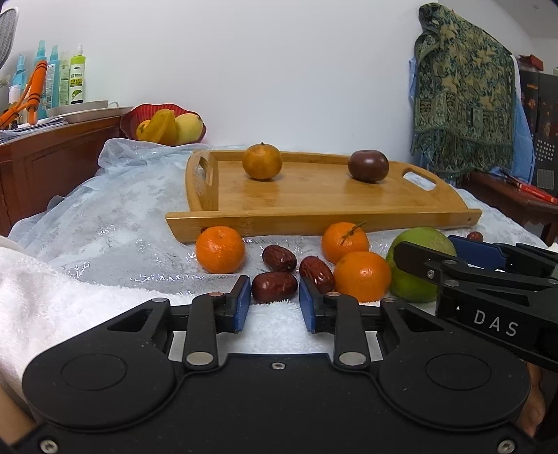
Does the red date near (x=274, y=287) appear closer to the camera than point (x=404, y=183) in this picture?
yes
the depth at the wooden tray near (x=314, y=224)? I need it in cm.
Maybe 22.3 centimetres.
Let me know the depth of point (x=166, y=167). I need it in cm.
About 39.5 centimetres from the camera.
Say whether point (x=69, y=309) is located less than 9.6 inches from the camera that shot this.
yes
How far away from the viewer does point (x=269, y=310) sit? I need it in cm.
Approximately 14.5 centimetres.
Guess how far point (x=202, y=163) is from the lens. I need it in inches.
Estimated at 13.7 inches.
